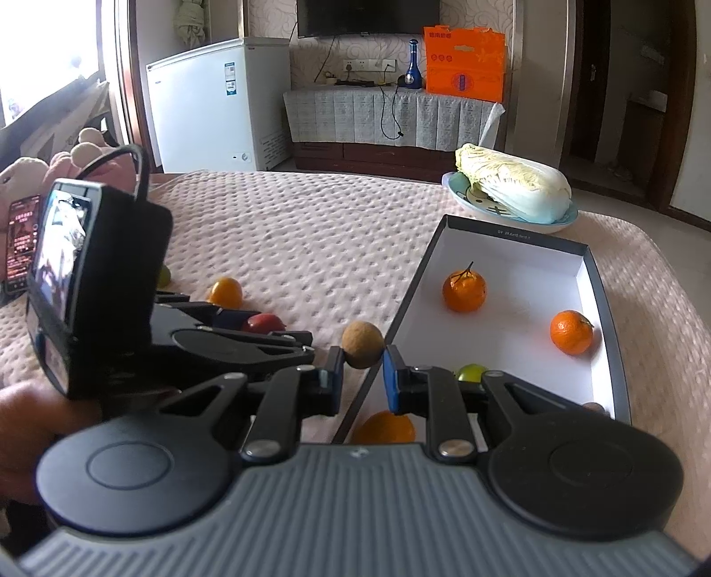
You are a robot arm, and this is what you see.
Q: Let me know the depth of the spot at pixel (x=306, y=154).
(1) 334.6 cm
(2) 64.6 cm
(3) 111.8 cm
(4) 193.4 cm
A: (4)
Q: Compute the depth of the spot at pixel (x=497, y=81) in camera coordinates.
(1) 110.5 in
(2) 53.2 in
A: (2)
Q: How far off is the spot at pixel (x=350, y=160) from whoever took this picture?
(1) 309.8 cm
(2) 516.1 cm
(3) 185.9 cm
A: (3)
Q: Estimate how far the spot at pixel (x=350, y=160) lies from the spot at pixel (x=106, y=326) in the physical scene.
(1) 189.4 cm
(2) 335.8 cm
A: (1)
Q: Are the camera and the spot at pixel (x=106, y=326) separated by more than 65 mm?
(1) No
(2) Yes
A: (2)
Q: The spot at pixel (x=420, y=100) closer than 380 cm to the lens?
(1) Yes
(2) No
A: (1)
